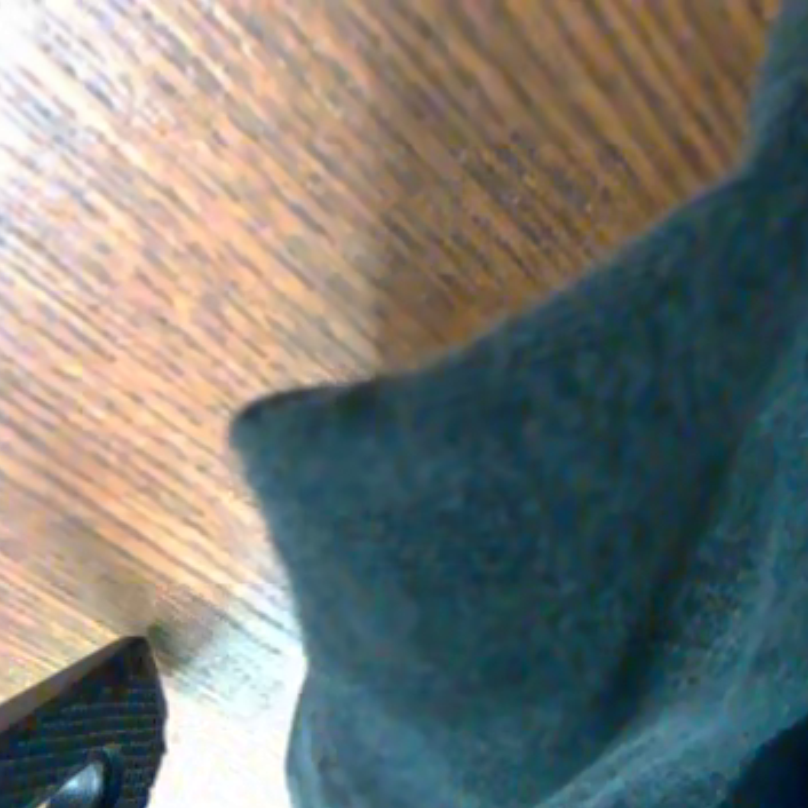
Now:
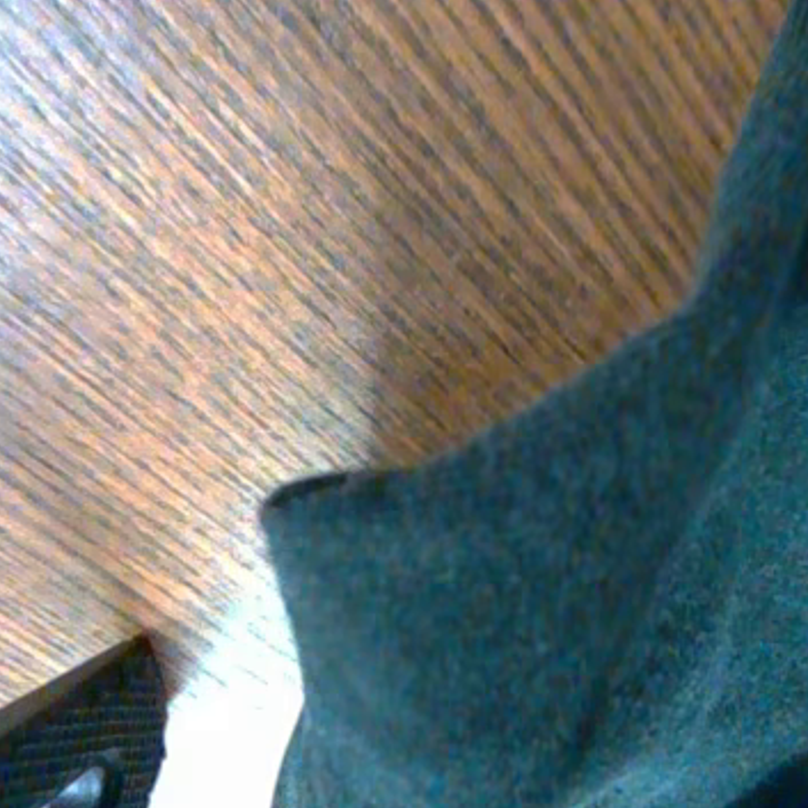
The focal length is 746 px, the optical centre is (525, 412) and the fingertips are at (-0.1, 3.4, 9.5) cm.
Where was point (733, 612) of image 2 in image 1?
[775, 548]
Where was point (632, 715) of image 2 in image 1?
[670, 661]
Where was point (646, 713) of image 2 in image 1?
[684, 658]
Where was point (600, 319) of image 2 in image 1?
[624, 224]
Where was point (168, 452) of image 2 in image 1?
[161, 383]
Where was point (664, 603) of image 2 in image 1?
[705, 538]
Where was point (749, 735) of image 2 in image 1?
[791, 679]
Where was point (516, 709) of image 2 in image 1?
[539, 656]
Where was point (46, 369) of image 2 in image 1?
[29, 296]
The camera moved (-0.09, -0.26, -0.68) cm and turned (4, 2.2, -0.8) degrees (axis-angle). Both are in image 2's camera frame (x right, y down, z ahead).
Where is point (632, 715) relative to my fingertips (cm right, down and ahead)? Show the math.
Match in image 1: (670, 661)
Lens distortion: small
Corrected for the turn = (670, 661) rotated by (-4, -2.2, 0.8) degrees = (640, 720)
Shift in x = 640 - 632 = 8 px, too small to triangulate
Depth ≈ 9.8 cm
Right of the camera = (x - centre x) · depth / focal length = (632 - 525) · 9.8 / 746 = 1.4 cm
Down from the camera = (y - centre y) · depth / focal length = (715 - 412) · 9.8 / 746 = 4.0 cm
Offset = (right, down, depth) - fingertips = (1.4, 4.0, 9.8) - (-0.1, 3.4, 9.5) = (1.5, 0.6, 0.3) cm
Would closing now pinch that exact spot? yes
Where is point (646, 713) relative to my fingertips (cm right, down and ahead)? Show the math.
Match in image 1: (684, 658)
Lens distortion: small
Corrected for the turn = (684, 658) rotated by (-4, -2.2, 0.8) degrees = (654, 717)
Shift in x = 654 - 646 = 8 px, too small to triangulate
Depth ≈ 9.9 cm
Right of the camera = (x - centre x) · depth / focal length = (646 - 525) · 9.9 / 746 = 1.6 cm
Down from the camera = (y - centre y) · depth / focal length = (713 - 412) · 9.9 / 746 = 4.0 cm
Offset = (right, down, depth) - fingertips = (1.6, 4.0, 9.9) - (-0.1, 3.4, 9.5) = (1.7, 0.6, 0.4) cm
Would closing now pinch that exact spot? yes
